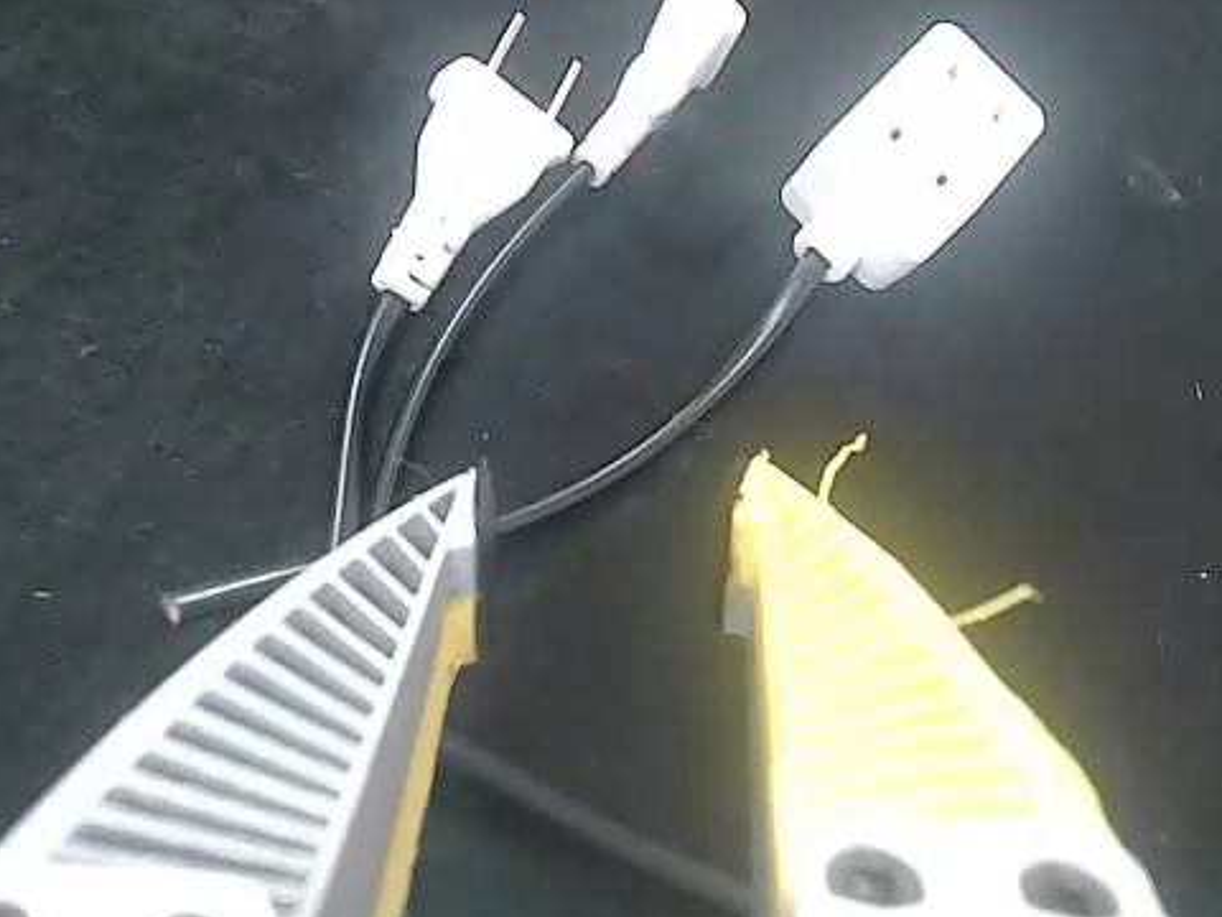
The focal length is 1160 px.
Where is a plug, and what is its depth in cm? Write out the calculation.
Location: (940, 131)
Edges: (850, 113), (964, 222)
Size in pixels = √((964 − 850)² + (222 − 113)²) = 158 px
Real size ≈ 2.9 cm
Depth = focal length × real size ÷ size in pixels = 1160 × 2.9 ÷ 158 = 21.3 cm
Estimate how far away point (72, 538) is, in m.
0.152
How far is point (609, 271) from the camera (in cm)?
20.0
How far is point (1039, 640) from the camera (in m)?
0.208
